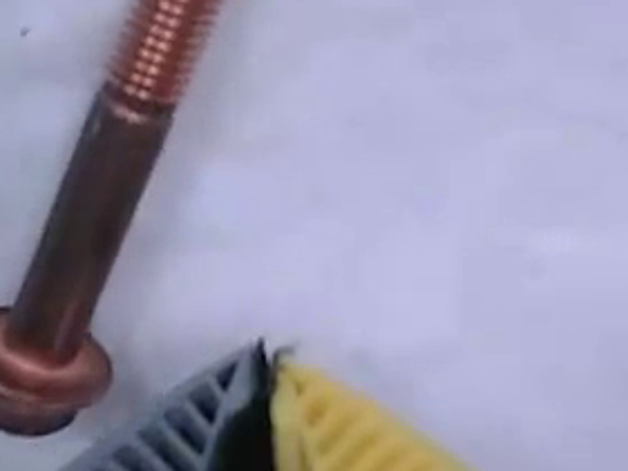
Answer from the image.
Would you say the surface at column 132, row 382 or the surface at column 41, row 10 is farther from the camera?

The surface at column 132, row 382

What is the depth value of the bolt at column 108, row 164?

12.6cm

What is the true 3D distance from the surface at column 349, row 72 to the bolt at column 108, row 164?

3.3cm

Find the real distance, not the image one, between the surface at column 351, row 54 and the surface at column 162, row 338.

5.0cm

